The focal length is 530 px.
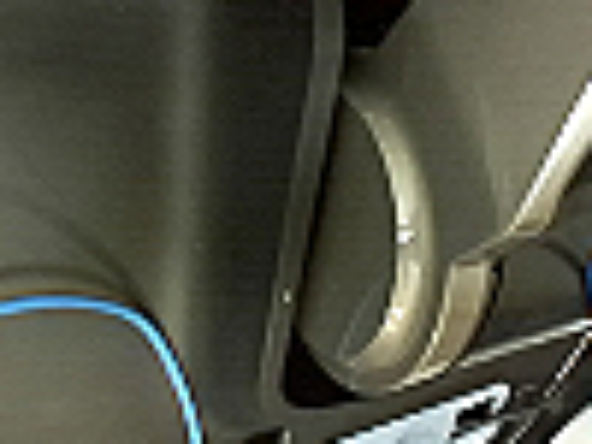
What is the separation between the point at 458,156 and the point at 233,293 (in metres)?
0.111

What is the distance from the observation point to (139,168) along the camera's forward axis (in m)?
0.201

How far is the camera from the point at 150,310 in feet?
0.726

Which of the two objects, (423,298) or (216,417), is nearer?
(423,298)

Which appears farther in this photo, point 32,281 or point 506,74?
point 32,281

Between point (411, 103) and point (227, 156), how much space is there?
7.3 cm

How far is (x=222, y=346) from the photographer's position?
0.746 ft

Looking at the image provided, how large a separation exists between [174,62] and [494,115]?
113 millimetres

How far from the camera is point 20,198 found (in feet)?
0.613

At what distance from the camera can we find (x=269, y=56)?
7.11 inches

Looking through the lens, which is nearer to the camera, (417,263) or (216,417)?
(417,263)

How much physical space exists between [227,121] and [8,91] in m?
0.068

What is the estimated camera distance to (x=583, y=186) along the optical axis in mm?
128

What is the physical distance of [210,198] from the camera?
210 millimetres

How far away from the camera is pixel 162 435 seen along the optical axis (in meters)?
0.246

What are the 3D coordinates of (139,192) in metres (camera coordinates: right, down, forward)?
(-0.057, -0.011, 0.204)

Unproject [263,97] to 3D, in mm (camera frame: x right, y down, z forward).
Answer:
(-11, -42, 186)
